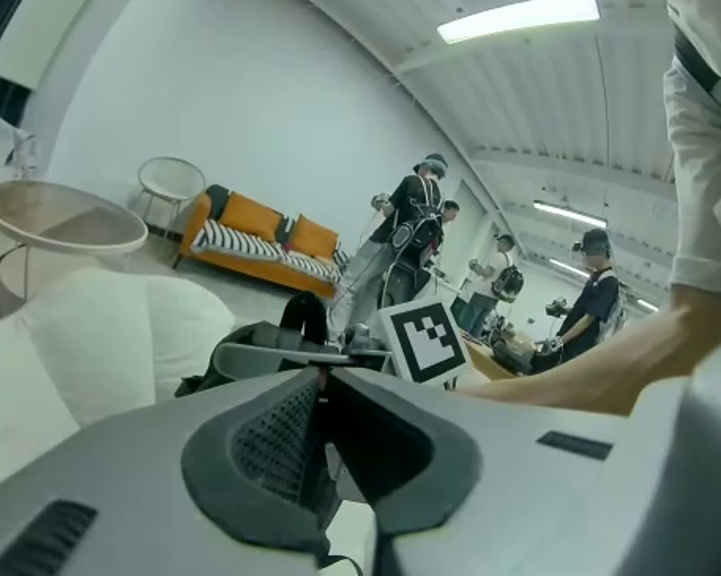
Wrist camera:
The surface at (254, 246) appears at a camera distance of 164 cm.
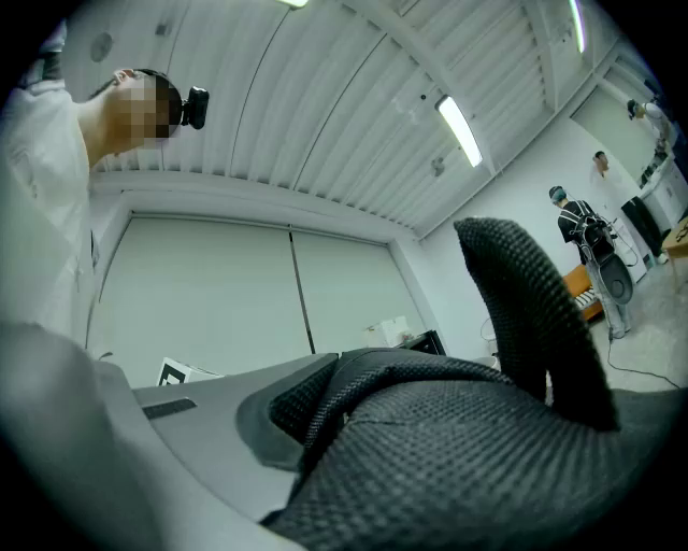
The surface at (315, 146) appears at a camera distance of 143 cm.
